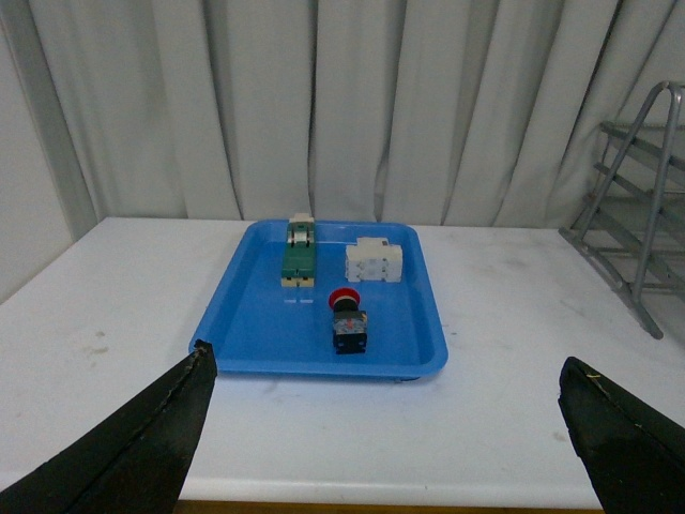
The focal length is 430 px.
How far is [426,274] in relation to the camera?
1.829 ft

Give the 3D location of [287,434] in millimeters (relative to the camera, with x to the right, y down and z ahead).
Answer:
(-49, 152, 380)

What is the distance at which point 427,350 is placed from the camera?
0.445m

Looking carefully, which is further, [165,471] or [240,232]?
[240,232]

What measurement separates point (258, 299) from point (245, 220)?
0.236 metres

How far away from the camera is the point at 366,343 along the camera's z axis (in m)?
0.459

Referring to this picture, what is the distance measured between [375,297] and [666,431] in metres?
0.486

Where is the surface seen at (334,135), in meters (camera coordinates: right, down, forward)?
(-0.012, -0.192, 0.644)

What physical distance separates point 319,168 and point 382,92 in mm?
149

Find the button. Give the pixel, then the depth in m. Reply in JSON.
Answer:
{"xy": [348, 320], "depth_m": 0.466}

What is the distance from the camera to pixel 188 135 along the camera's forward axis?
2.131ft

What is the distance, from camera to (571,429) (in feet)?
0.312

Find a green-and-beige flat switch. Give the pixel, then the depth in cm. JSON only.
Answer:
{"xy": [298, 255], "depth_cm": 58.9}

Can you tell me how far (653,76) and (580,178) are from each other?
16.0 centimetres

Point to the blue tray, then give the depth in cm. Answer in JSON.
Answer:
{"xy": [257, 342], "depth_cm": 48.3}

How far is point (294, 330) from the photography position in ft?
1.642

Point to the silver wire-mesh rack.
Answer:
(636, 229)

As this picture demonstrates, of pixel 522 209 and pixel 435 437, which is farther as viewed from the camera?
pixel 522 209

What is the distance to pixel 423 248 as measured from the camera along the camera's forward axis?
2.208ft

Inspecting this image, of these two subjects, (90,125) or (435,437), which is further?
(90,125)

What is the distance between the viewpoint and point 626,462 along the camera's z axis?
0.079m
